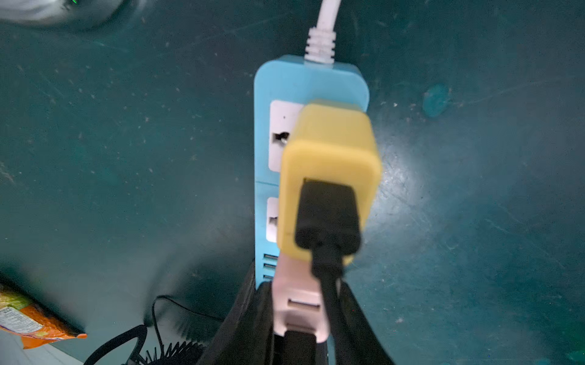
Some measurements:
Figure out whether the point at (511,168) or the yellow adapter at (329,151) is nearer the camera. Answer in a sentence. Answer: When the yellow adapter at (329,151) and the point at (511,168) are compared by distance to the camera, the closer is the yellow adapter at (329,151).
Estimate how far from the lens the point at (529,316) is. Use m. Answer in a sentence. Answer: Looking through the camera, the point at (529,316) is about 0.179 m away.
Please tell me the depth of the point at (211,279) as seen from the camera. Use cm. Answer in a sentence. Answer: The point at (211,279) lies at roughly 22.0 cm from the camera.
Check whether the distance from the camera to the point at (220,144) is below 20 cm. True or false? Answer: true
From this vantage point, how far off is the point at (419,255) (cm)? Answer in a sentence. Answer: Along the camera's viewing axis, the point at (419,255) is 16.3 cm out.
